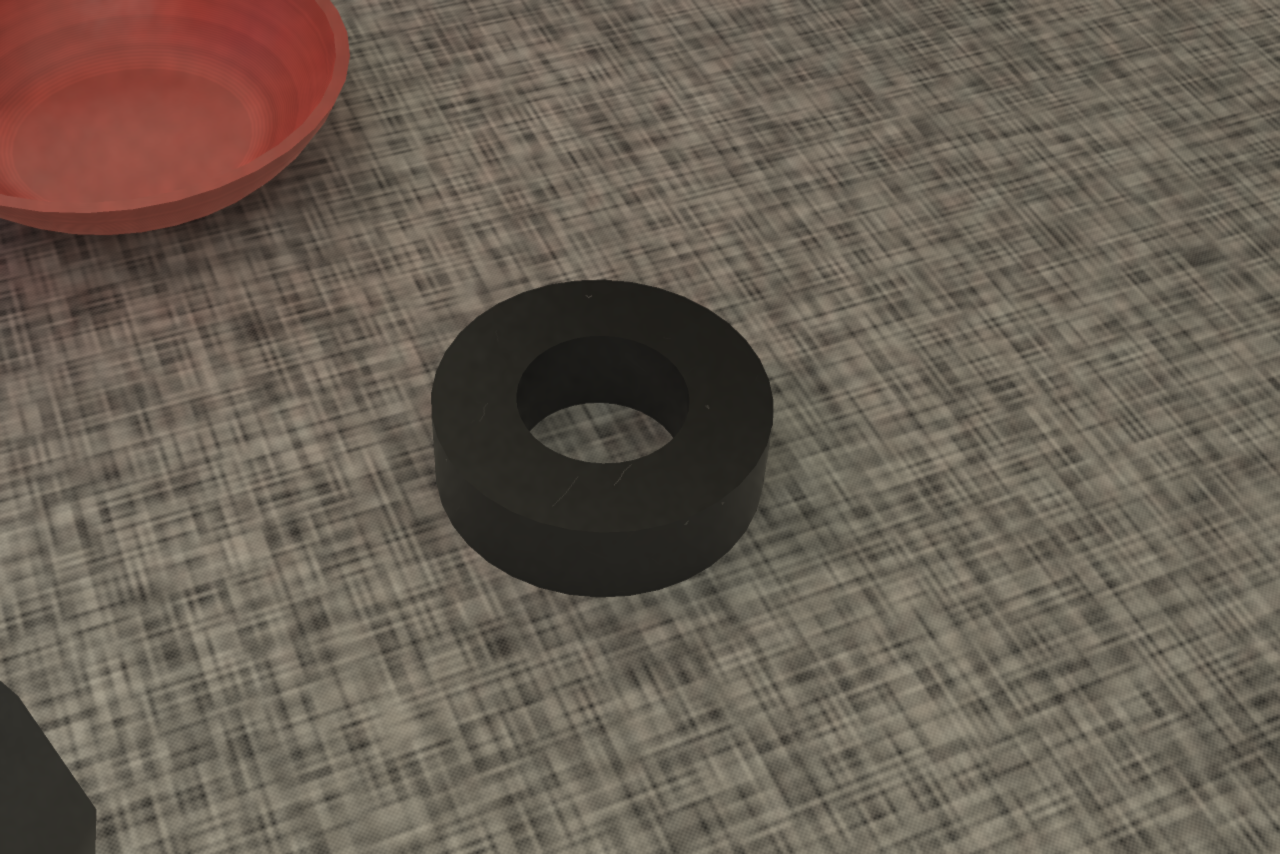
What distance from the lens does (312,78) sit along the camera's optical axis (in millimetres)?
371

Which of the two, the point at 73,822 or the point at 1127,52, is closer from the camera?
the point at 73,822

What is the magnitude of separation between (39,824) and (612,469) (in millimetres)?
157

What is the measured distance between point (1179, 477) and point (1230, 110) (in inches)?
4.91

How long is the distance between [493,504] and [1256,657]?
0.139 meters

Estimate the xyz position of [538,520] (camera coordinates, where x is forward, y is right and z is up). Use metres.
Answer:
(0.285, -0.018, -0.016)

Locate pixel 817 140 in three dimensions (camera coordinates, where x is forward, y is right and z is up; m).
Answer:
(0.389, 0.042, 0.067)

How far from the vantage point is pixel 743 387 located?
309mm

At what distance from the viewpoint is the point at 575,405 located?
0.329 metres

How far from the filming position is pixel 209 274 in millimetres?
349

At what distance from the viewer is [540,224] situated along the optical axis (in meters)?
0.365

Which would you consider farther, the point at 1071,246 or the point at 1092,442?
the point at 1071,246

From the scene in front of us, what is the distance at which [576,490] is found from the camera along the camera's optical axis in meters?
0.290

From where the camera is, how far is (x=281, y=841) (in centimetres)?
26.4

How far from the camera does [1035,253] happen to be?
14.42 inches

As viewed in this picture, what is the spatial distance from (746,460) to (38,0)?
8.20 inches
